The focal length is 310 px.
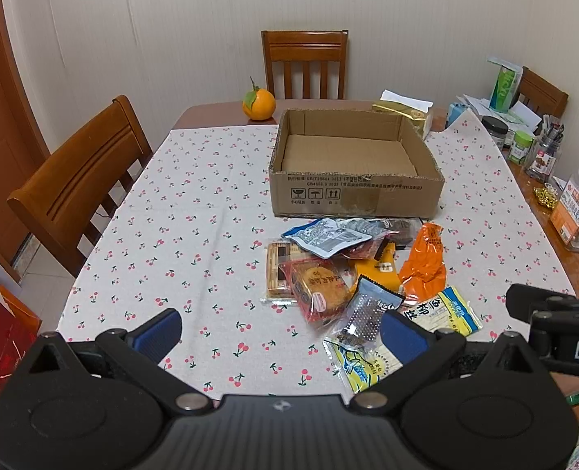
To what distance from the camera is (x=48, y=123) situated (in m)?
1.43

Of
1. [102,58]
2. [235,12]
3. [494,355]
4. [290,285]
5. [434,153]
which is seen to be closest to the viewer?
[494,355]

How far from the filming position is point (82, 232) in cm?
47.2

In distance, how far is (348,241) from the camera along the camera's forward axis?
13.96 inches

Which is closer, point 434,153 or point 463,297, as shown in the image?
point 463,297

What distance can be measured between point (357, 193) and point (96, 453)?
411 mm

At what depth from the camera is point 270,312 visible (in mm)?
342

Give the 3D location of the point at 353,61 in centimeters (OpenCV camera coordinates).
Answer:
(30.8, -82.7, 125.6)

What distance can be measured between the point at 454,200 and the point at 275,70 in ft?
3.62

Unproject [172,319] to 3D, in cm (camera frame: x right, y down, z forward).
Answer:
(-5.4, 3.9, 12.9)

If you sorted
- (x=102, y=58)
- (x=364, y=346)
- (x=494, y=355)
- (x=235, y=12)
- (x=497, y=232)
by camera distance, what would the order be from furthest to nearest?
(x=102, y=58), (x=235, y=12), (x=497, y=232), (x=364, y=346), (x=494, y=355)

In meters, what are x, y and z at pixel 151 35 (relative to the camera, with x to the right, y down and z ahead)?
(-0.667, -0.985, 1.146)

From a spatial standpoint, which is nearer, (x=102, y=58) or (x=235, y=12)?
(x=235, y=12)

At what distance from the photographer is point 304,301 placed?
1.020 ft

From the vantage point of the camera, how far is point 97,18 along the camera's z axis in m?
1.02

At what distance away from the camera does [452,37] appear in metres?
1.09

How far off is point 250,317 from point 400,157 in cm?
41.4

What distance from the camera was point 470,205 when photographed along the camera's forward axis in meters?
0.46

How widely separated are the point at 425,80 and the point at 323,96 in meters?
0.55

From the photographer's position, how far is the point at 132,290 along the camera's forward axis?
0.36 m

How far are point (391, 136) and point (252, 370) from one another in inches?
20.73

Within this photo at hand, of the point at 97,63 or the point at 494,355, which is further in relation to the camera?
the point at 97,63

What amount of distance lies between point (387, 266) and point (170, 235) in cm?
31.0
